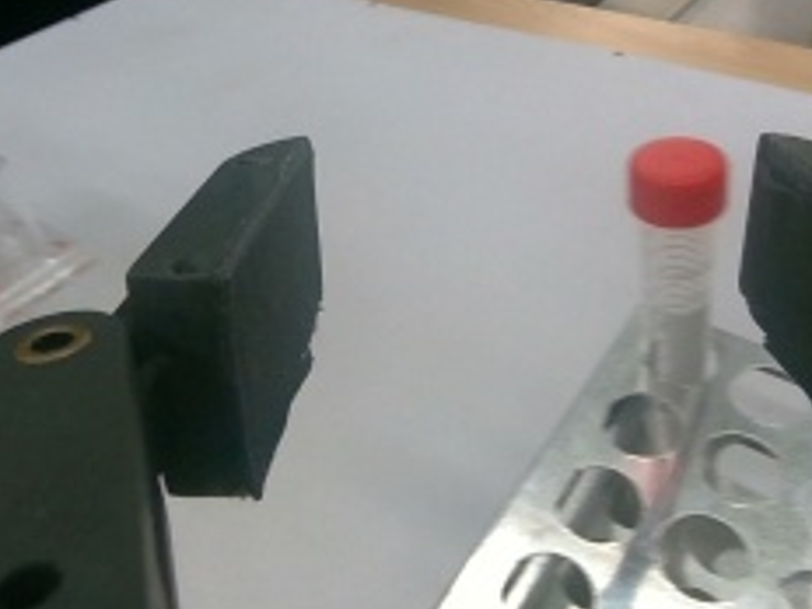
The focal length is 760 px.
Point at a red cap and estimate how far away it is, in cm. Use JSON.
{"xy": [677, 166], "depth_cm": 15.9}
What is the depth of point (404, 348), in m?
0.301
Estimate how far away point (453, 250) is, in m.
0.347
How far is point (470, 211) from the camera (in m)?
0.369
